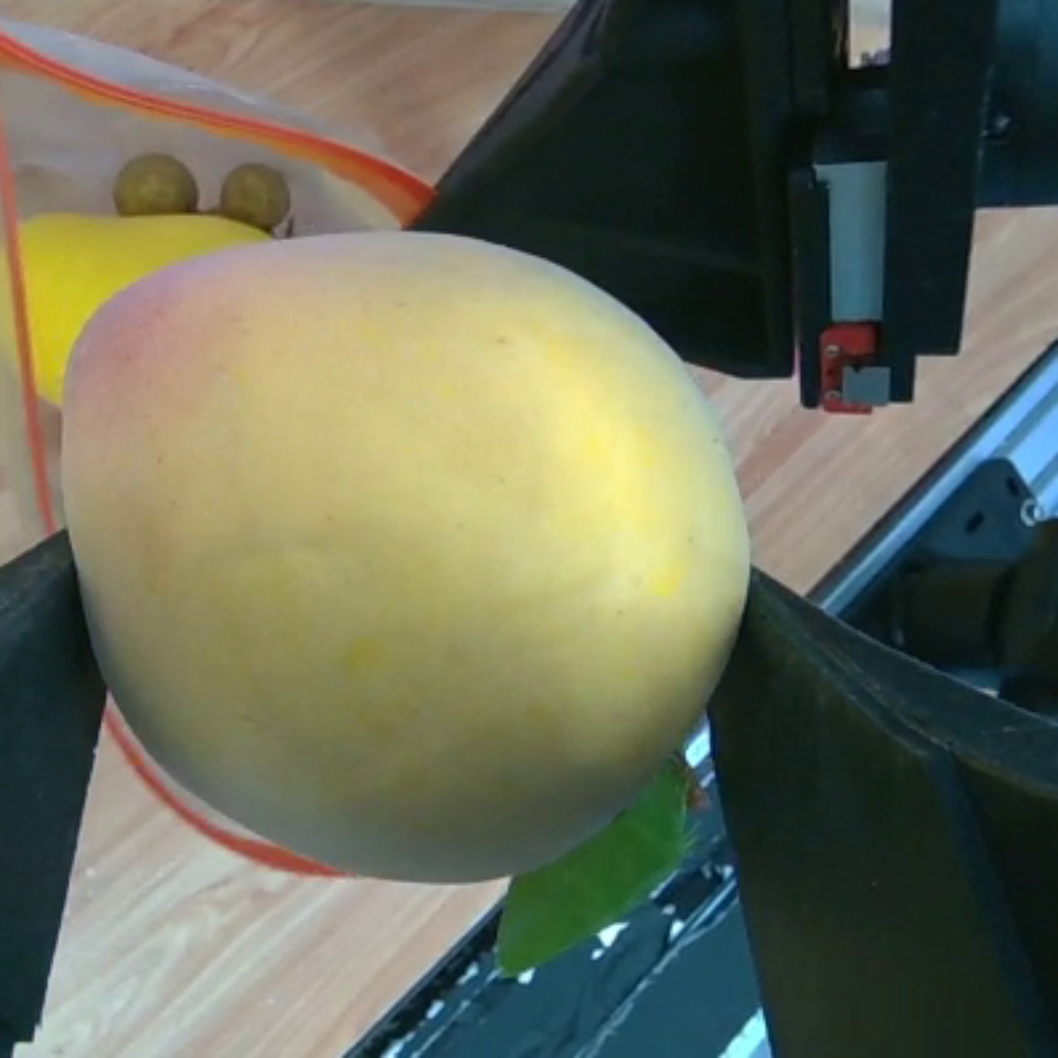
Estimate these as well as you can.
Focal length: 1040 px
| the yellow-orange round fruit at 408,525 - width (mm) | 75 |
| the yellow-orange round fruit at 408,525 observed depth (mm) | 103 |
